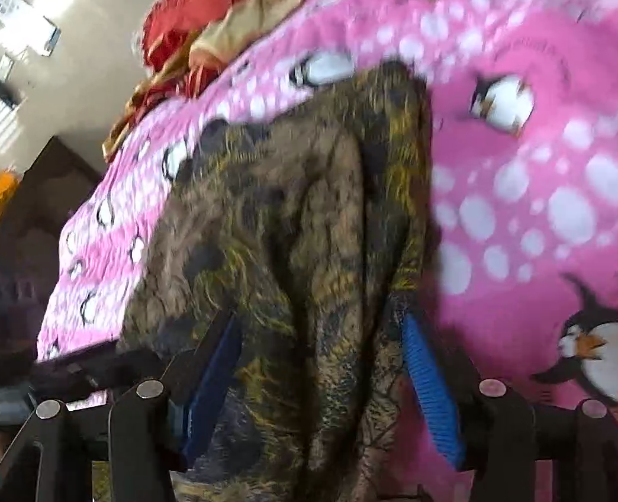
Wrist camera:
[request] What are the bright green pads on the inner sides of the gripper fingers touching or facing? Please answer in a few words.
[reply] The pads are blue, not green; they face the camouflage-patterned fabric.
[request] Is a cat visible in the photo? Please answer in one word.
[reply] No
[request] Compute the depth of the bedspread at [588, 182] in camera coordinates. [m] A rough figure will do.
[reply] Maybe 0.11 m.
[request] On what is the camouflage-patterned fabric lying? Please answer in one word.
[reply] Bedspread
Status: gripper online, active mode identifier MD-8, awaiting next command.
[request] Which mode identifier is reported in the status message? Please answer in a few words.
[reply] MD-8
[request] Given 0.05 m, is the surface at [614, 243] nearer the camera than that? True or false?
[reply] False
